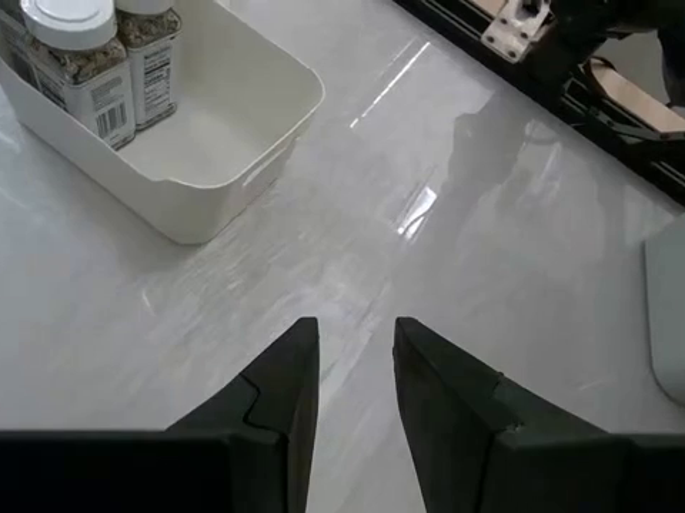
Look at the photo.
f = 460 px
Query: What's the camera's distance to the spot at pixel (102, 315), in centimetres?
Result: I'd estimate 27.1 centimetres.
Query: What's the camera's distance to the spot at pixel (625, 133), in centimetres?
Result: I'd estimate 52.2 centimetres.
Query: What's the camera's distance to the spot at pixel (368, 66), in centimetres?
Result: I'd estimate 47.0 centimetres.
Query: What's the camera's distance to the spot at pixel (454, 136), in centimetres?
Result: I'd estimate 46.2 centimetres.
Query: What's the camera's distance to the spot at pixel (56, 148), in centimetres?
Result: I'd estimate 30.7 centimetres.
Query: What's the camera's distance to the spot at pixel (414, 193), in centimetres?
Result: I'd estimate 40.6 centimetres.
